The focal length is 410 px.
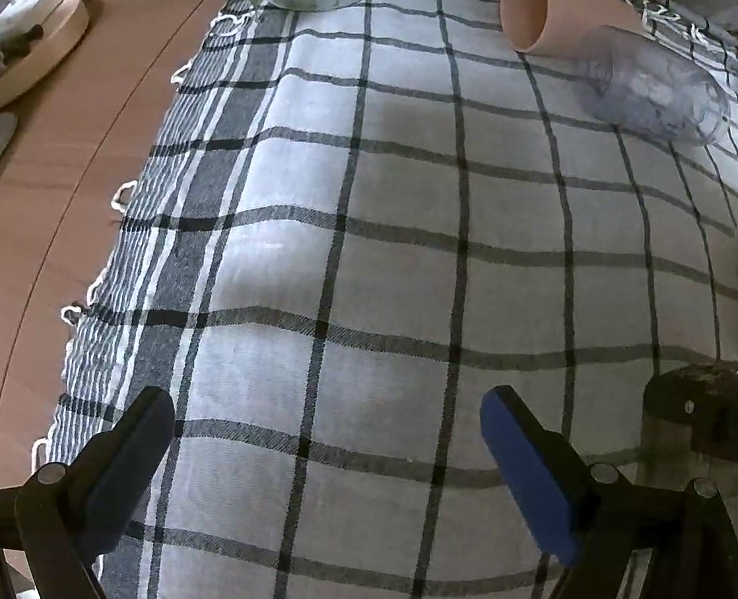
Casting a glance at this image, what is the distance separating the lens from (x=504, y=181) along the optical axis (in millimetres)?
208

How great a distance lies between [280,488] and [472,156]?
19.3 cm

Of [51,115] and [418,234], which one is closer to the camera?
[418,234]

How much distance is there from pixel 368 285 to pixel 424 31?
0.674 ft

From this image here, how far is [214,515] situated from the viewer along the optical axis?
14.9 cm

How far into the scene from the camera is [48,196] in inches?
8.09

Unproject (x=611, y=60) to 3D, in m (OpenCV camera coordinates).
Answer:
(0.152, -0.140, 0.182)

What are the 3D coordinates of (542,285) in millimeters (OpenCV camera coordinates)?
(86, -6, 189)

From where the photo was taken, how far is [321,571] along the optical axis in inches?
5.67

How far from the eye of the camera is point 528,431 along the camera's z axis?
0.089 metres

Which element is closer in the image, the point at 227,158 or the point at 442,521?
the point at 442,521

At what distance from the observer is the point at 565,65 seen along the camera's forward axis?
0.250 metres

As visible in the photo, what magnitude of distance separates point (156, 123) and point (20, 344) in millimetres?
167

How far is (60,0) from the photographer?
251 millimetres

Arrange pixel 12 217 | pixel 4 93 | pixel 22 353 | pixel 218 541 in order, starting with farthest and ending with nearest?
pixel 4 93 > pixel 12 217 > pixel 22 353 > pixel 218 541

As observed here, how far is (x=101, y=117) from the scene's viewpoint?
0.228 metres

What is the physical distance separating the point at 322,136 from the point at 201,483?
18.7cm

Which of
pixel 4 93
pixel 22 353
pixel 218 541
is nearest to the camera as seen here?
pixel 218 541

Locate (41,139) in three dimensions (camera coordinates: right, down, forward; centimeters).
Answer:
(-25.4, -12.4, 22.3)

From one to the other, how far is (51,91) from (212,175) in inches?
9.04

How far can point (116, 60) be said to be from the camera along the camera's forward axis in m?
0.252

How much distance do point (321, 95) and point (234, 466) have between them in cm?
20.8

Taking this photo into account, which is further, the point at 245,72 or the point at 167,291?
the point at 245,72
